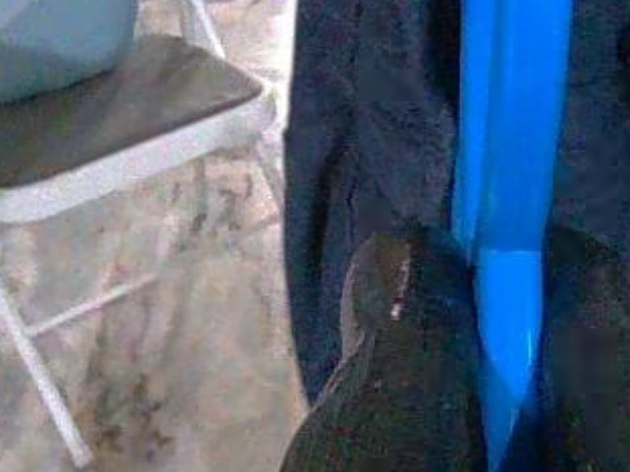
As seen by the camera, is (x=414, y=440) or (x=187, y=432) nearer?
(x=414, y=440)

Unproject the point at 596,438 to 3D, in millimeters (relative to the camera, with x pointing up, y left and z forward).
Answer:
(-16, -22, 61)

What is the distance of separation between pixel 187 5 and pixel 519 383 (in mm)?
1209

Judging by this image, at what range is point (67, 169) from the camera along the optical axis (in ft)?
3.056

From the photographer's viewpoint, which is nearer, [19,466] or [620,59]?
[620,59]

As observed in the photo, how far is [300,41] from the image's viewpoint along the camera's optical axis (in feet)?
0.590

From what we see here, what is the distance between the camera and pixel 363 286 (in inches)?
3.28

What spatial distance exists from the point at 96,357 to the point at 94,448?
6.62 inches

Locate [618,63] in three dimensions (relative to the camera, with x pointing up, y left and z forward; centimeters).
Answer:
(3.3, -5.7, 14.9)

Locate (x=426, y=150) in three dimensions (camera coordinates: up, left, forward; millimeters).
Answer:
(15, -20, 143)

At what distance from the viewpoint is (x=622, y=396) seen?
63 millimetres

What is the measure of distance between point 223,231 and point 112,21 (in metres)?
0.456

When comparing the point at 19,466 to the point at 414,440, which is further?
the point at 19,466

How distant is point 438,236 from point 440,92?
55 millimetres

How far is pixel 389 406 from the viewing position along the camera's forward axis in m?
0.065

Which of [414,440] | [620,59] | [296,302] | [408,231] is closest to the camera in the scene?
[414,440]

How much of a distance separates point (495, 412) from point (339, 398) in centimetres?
1.5

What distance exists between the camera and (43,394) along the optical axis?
1.048 meters

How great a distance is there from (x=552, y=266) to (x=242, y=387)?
3.606 ft

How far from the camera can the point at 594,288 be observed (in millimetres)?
77

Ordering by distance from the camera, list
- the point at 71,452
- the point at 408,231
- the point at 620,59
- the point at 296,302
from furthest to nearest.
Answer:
1. the point at 71,452
2. the point at 296,302
3. the point at 620,59
4. the point at 408,231

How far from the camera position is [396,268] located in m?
0.082

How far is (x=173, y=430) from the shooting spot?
110.8cm
